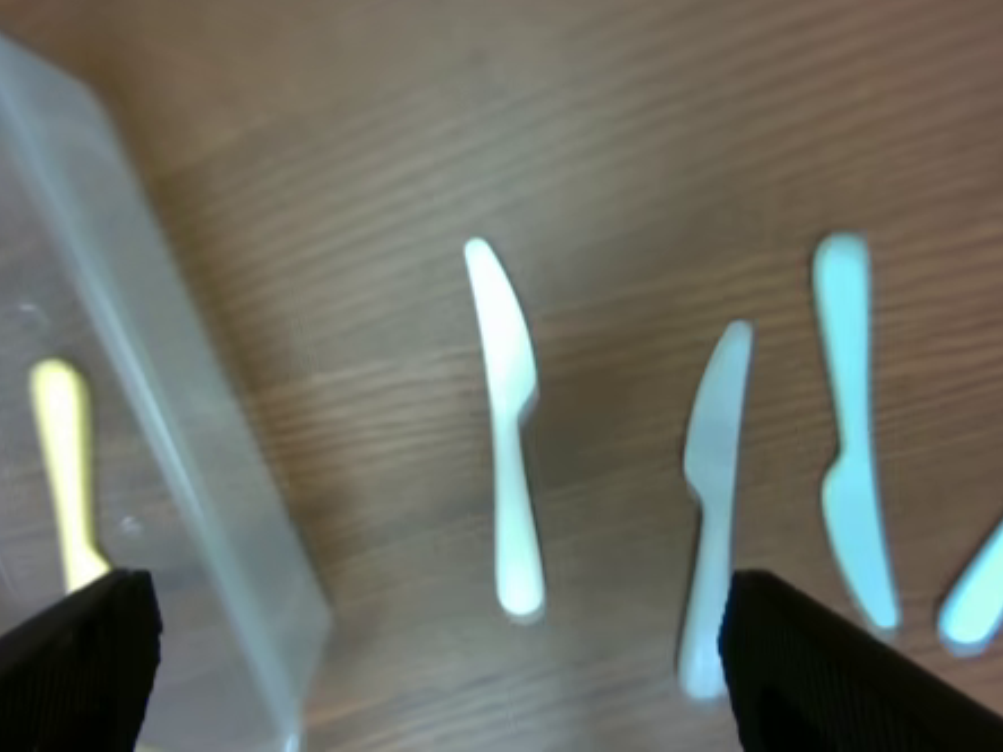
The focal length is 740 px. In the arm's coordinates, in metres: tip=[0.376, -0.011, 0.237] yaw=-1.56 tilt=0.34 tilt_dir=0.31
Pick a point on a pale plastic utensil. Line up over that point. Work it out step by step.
Pale plastic utensil: at (511, 378)
Going straight down, the gripper lands at: (484, 362)
Error right in the picture ~ 0.013 m
Error up in the picture ~ -0.007 m
Picture right, in the arm's axes = (cos(yaw), sin(yaw)) = (cos(-1.56), sin(-1.56)) = (0.011, -1.000)
Picture up, in the arm's axes = (-sin(yaw), cos(yaw)) = (1.000, 0.011)
Move = error right * picture right + error up * picture up = 0.013 * (0.011, -1.000) + (-0.007) * (1.000, 0.011) = (-0.007, -0.013) m
New position = tip + move = (0.376, -0.011) + (-0.007, -0.013) = (0.369, -0.024) m
Distance to move = sqrt((-0.007)**2 + (-0.013)**2) = 0.015 m
Lined up before moving (within 0.02 m)? 0.015 < 0.02, so yes
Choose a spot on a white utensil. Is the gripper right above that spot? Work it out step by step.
White utensil: at (712, 439)
Going straight down, the gripper lands at: (484, 362)
Error right in the picture ~ 0.103 m
Error up in the picture ~ -0.032 m
Picture right, in the arm's axes = (cos(yaw), sin(yaw)) = (cos(-1.56), sin(-1.56)) = (0.011, -1.000)
Picture up, in the arm's axes = (-sin(yaw), cos(yaw)) = (1.000, 0.011)
Move = error right * picture right + error up * picture up = 0.103 * (0.011, -1.000) + (-0.032) * (1.000, 0.011) = (-0.031, -0.103) m
New position = tip + move = (0.376, -0.011) + (-0.031, -0.103) = (0.345, -0.114) m
Distance to move = sqrt((-0.031)**2 + (-0.103)**2) = 0.108 m
Lined up (within 0.02 m)? 0.108 >= 0.02, so no
